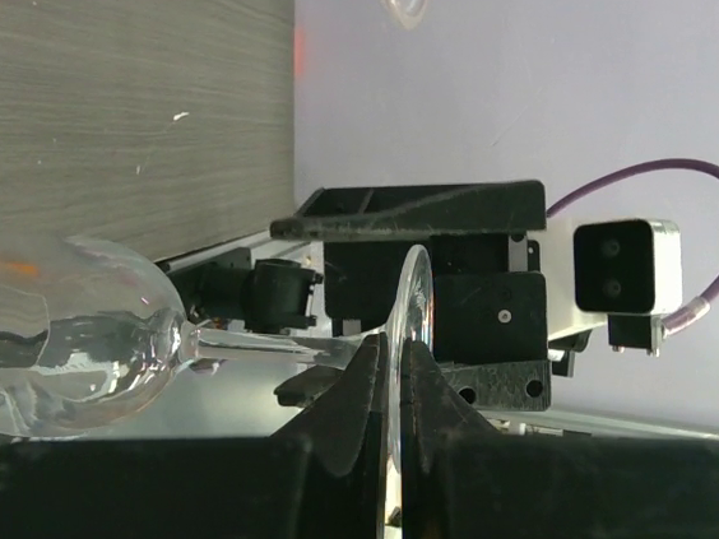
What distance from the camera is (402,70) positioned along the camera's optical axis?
2.769 feet

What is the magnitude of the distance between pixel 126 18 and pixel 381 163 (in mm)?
450

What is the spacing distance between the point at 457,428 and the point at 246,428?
0.793 m

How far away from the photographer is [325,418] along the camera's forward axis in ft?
0.275

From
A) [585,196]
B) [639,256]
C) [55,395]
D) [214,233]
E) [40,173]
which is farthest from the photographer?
[585,196]

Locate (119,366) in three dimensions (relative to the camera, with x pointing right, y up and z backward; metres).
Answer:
(-0.071, -0.029, -0.170)

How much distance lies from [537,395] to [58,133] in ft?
1.415

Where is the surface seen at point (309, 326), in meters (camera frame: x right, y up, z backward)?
(-0.054, -0.064, -0.620)

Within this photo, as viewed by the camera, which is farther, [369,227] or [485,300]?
[485,300]

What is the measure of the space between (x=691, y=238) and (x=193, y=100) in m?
0.700

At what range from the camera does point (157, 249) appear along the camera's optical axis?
60.0cm

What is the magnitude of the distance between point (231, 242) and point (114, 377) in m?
0.579

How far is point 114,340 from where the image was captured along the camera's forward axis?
0.171 m

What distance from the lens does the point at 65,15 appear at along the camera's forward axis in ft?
1.512

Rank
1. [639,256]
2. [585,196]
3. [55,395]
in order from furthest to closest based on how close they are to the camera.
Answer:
[585,196]
[639,256]
[55,395]

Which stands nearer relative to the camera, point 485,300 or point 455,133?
point 485,300

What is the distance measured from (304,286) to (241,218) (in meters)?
0.184

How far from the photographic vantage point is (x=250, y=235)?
0.784 meters

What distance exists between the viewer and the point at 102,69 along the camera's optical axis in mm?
502

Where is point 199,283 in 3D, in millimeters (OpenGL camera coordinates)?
(-183, -16, -652)

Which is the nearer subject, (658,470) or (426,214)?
(658,470)

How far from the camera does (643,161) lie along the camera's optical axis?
76.4 centimetres

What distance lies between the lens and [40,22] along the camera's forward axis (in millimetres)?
441
